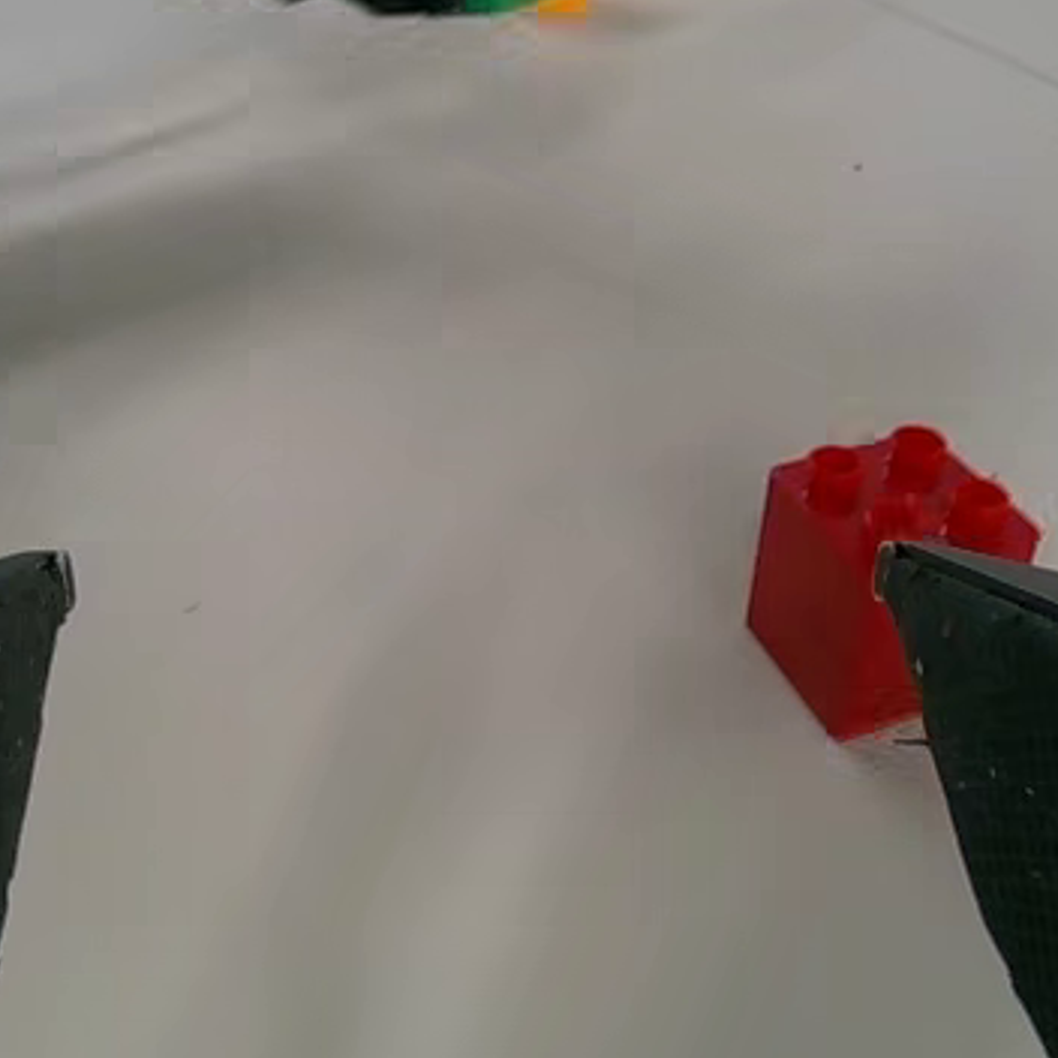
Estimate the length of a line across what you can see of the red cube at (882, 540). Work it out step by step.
Actual size ≈ 4.6 cm
Opposite edges: (785, 671), (949, 452)
Size in the image = √((949 − 785)² + (671 − 452)²) = 274 px
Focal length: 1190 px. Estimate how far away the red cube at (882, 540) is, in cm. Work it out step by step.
Depth = focal length × actual size / size in the image = 1190 × 4.6 / 274 = 20.0 cm
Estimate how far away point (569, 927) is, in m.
0.177
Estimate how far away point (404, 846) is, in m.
0.191
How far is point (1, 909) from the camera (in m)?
0.084
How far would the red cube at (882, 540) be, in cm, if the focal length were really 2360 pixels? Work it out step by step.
Depth = focal length × actual size / size in the image = 2360 × 4.6 / 274 = 39.6 cm
